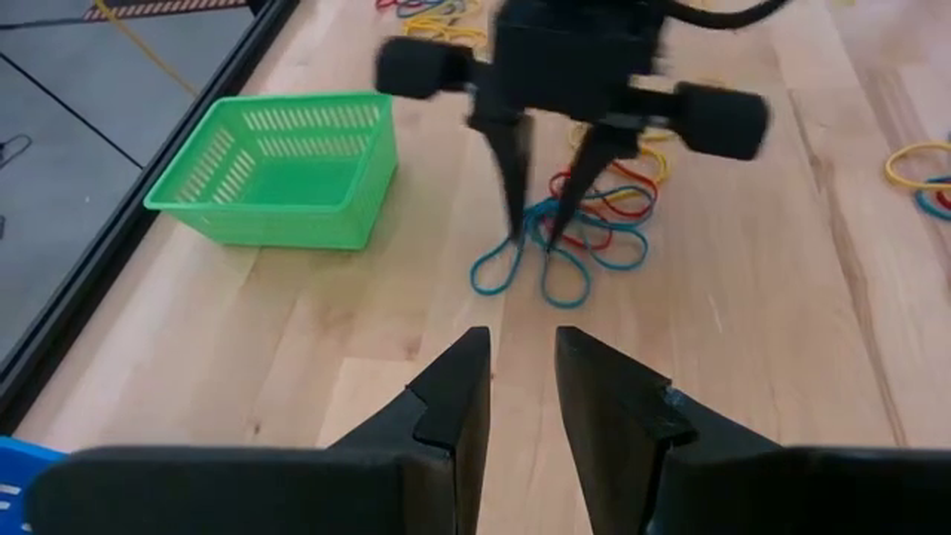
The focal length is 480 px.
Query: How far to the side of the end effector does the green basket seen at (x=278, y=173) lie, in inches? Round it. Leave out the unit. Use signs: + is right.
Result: -7
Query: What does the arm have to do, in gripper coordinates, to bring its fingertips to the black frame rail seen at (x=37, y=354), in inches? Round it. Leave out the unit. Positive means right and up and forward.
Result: [-12, -4, 7]
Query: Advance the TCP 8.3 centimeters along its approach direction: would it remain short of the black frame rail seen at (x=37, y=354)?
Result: Yes
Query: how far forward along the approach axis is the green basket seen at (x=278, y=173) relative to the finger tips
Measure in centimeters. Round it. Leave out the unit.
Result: 30
